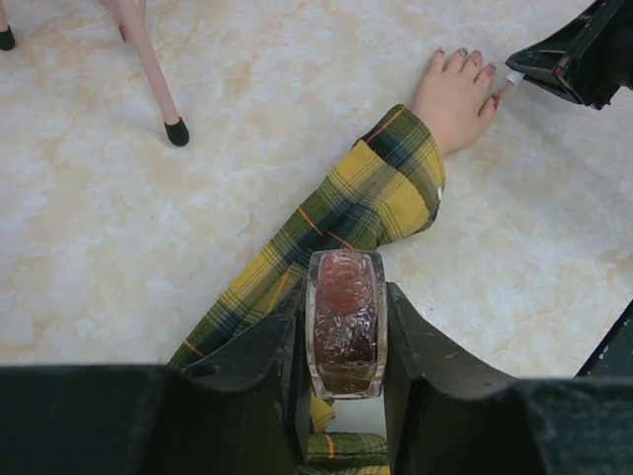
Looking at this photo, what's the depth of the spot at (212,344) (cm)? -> About 32.9 centimetres
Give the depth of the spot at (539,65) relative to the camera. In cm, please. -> About 41.4 centimetres
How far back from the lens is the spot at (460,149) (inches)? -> About 18.0 inches
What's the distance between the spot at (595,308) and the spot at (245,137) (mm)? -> About 389 millimetres
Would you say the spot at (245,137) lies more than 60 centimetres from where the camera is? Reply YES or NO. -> NO
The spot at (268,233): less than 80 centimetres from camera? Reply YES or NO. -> YES
